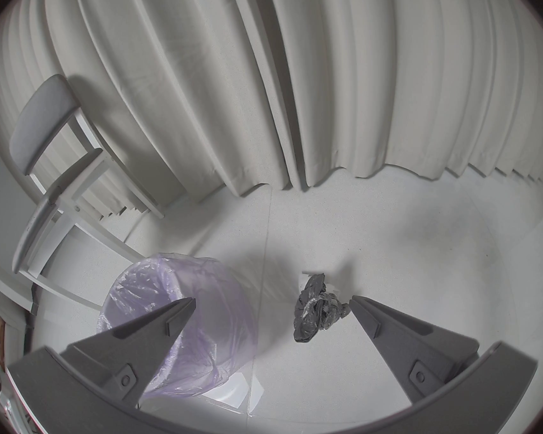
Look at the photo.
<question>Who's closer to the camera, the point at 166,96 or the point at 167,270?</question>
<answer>The point at 167,270.</answer>
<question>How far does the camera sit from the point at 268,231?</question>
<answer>504 mm.</answer>
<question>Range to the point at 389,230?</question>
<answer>395 mm.</answer>
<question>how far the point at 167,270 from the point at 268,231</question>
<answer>324 mm.</answer>
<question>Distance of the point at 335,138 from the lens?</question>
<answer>467 mm.</answer>
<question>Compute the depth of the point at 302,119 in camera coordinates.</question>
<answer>378 mm.</answer>
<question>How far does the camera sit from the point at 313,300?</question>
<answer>226 mm.</answer>
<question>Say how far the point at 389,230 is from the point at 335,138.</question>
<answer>318 mm.</answer>
